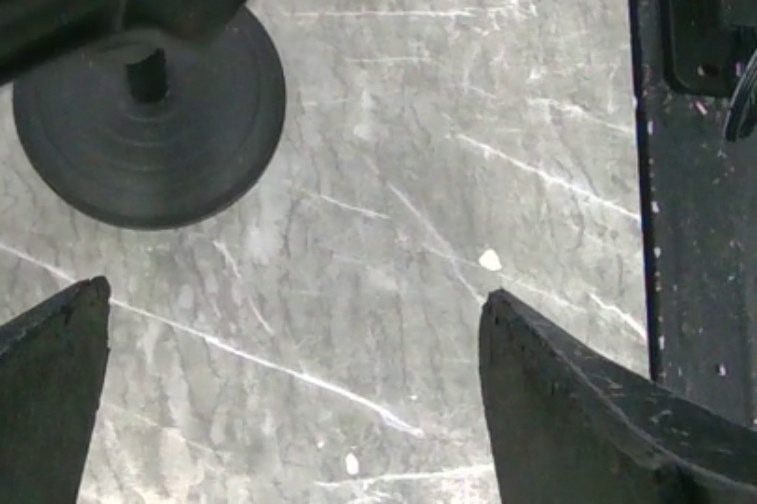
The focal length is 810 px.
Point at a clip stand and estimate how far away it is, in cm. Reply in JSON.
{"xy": [150, 124], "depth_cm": 33.6}
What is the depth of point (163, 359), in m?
0.335
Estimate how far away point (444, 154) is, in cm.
36.6
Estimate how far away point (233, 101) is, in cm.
34.4
